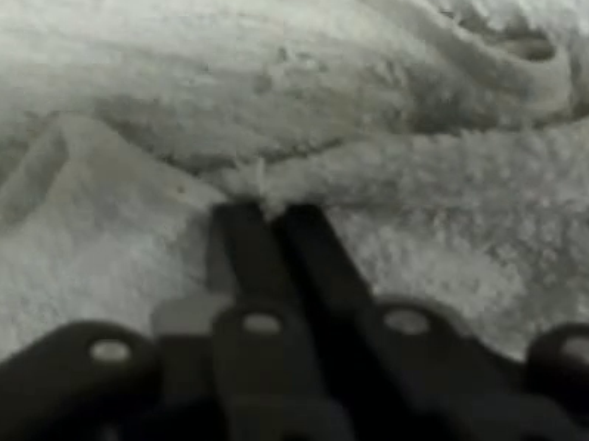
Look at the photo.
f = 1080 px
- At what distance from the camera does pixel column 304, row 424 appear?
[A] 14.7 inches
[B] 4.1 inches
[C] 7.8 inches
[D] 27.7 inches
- B
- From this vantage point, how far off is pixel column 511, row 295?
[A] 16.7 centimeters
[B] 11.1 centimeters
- A
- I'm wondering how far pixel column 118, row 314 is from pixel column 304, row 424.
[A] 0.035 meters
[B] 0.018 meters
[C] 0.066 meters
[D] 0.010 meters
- C
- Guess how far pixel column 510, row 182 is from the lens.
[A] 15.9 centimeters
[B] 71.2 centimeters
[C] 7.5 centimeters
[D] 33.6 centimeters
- A
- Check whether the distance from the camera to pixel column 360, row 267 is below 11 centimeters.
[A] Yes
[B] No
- B
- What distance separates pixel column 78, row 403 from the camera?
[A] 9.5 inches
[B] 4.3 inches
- B
